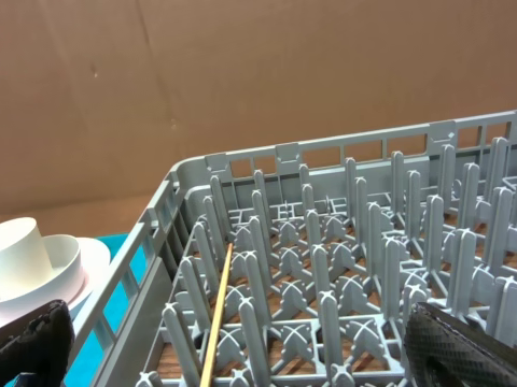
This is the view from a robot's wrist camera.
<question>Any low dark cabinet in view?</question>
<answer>Nope.</answer>
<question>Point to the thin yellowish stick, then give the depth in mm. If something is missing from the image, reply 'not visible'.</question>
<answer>220,313, 307mm</answer>
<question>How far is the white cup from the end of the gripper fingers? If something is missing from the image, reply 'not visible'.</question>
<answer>Approx. 355mm.</answer>
